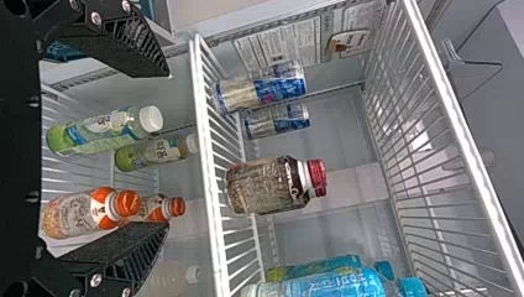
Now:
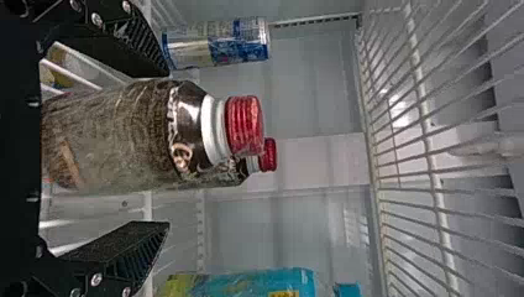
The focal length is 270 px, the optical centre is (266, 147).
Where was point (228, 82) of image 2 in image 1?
[277, 137]
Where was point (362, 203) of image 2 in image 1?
[386, 212]
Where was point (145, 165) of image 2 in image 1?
[278, 198]
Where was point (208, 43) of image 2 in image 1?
[273, 123]
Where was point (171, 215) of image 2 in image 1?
[259, 233]
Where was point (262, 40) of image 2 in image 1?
[305, 116]
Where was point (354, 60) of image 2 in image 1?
[364, 112]
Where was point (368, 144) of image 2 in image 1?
[384, 169]
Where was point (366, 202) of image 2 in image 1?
[389, 211]
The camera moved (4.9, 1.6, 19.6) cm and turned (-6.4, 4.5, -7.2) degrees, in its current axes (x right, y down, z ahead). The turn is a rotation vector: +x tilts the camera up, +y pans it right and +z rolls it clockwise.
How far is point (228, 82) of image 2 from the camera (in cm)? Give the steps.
In image 1: (277, 137)
Lens distortion: small
With the camera's turn undone = (277, 137) rotated by (6.4, -4.5, 7.2) degrees = (259, 107)
Shift in x = 259 - 228 = 31 px
Pixels from centre = 259 - 266 = -7 px
Depth = (focal length * move right - pixels from centre * move ahead) / shift = (270 * 4.9 - (-7) * 19.6) / 31 = (1323 - (-137.2)) / 31 = 1460.2 / 31 = 47.1 cm
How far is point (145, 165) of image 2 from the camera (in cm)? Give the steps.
In image 1: (278, 198)
Lens distortion: small
With the camera's turn undone = (278, 198) rotated by (6.4, -4.5, 7.2) degrees = (252, 167)
Shift in x = 252 - 145 = 107 px
Pixels from centre = 252 - 266 = -14 px
Depth = (focal length * move right - pixels from centre * move ahead) / shift = (270 * 4.9 - (-14) * 19.6) / 107 = (1323 - (-274.4)) / 107 = 1597.4 / 107 = 14.9 cm
